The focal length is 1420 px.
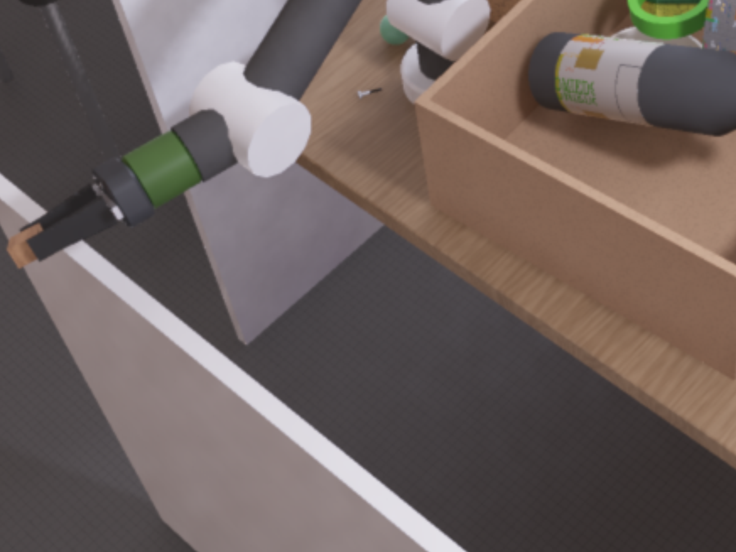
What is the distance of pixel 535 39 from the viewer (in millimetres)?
1581

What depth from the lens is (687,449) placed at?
2.122 metres

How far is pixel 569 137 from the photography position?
1.629m

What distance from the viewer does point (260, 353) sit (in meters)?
2.336

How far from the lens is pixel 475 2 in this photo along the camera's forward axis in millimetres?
1580

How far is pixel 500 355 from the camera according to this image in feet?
7.445

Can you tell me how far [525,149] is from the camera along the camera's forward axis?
1627mm

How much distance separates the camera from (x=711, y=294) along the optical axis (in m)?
1.331

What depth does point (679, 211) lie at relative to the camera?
1543 mm
